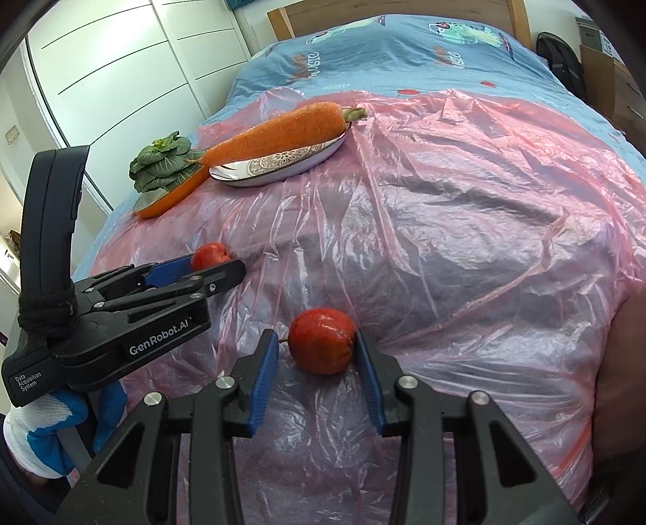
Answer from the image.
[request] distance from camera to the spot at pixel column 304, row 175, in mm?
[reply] That's 221 mm.
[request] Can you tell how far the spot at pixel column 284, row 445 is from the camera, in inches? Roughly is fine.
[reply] That's 4 in.
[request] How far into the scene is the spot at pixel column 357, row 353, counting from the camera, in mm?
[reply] Estimated at 102 mm.
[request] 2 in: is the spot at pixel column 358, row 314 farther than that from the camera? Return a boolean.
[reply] true
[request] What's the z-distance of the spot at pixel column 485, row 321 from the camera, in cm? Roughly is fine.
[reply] It's roughly 9 cm from the lens.
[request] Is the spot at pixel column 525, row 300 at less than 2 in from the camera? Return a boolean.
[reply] false
